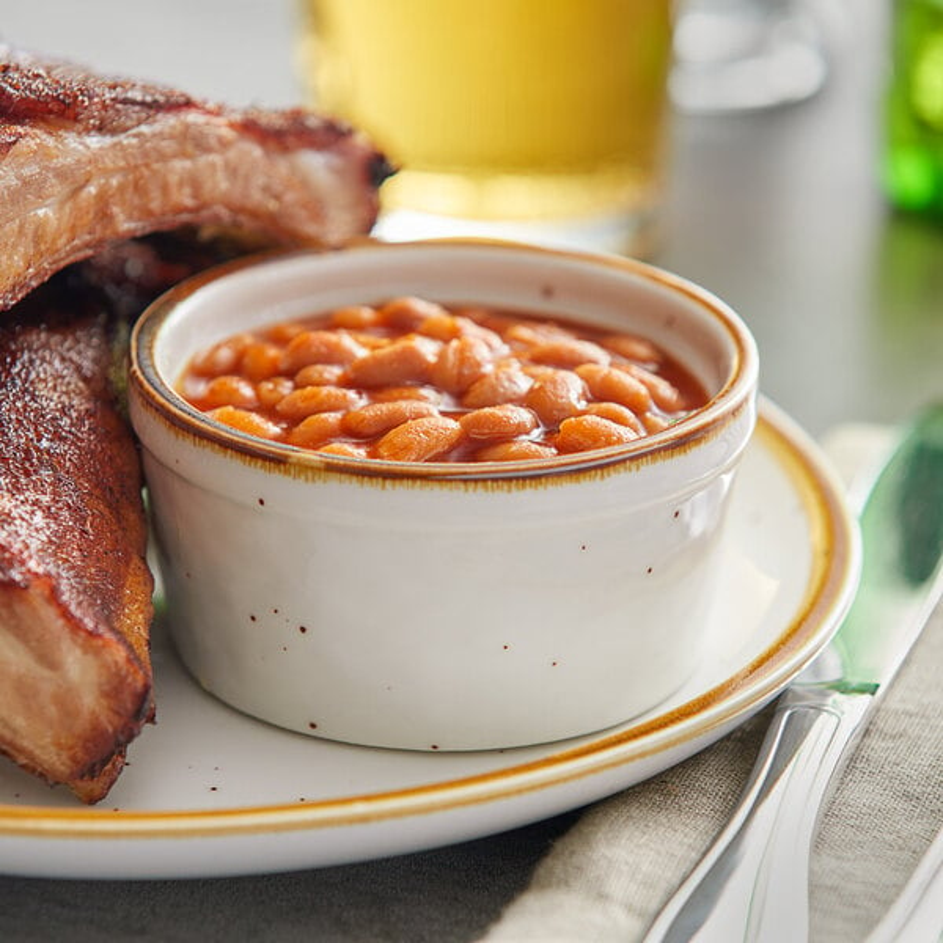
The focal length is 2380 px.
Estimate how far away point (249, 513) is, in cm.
32.9
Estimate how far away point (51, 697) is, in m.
0.308
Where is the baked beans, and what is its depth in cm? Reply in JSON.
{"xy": [439, 382], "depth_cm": 35.5}
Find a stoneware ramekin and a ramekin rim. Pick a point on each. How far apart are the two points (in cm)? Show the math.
Stoneware ramekin: at (442, 538), depth ~ 32.0 cm
Ramekin rim: at (388, 469), depth ~ 31.8 cm
Offset in the image plane ~ 1.2 cm
Depth offset = 32.0 - 31.8 = 0.2 cm
Total distance = sqrt(offset in the image plane**2 + depth offset**2) = sqrt(1.2**2 + 0.2**2) = 1.2 cm
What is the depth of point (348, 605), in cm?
32.7
